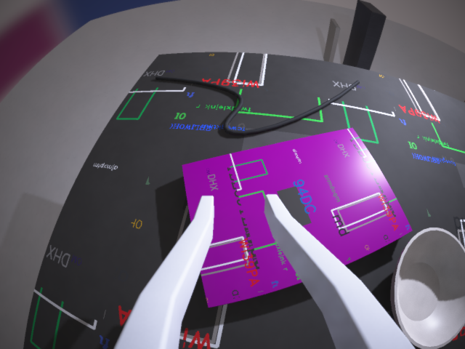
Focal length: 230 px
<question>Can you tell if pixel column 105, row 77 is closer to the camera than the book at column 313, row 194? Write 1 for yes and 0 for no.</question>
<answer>0</answer>
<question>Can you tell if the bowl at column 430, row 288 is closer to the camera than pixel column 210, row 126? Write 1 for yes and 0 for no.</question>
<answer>1</answer>
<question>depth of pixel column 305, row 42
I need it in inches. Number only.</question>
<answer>81</answer>
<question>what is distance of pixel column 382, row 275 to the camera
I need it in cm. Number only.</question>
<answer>17</answer>
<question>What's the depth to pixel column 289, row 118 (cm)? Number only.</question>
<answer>28</answer>
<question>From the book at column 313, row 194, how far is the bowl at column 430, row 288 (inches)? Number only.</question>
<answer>7</answer>
